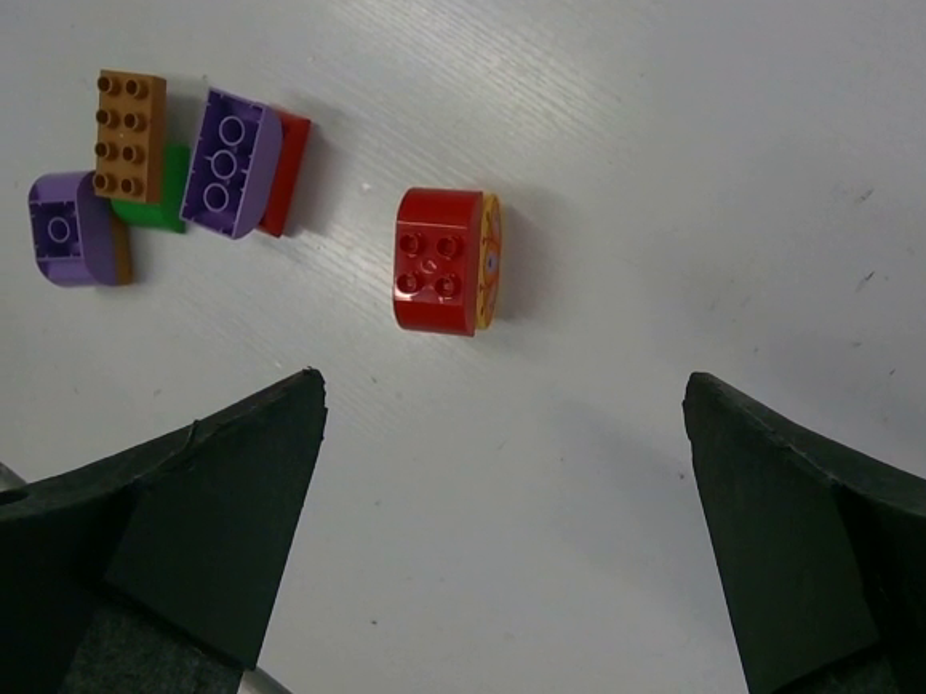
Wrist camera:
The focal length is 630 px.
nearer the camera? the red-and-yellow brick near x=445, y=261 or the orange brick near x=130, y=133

The red-and-yellow brick.

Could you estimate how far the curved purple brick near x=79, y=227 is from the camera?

Approx. 13 inches.

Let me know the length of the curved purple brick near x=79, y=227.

Approx. 2 inches.

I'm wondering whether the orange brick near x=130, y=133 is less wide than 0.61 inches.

No.

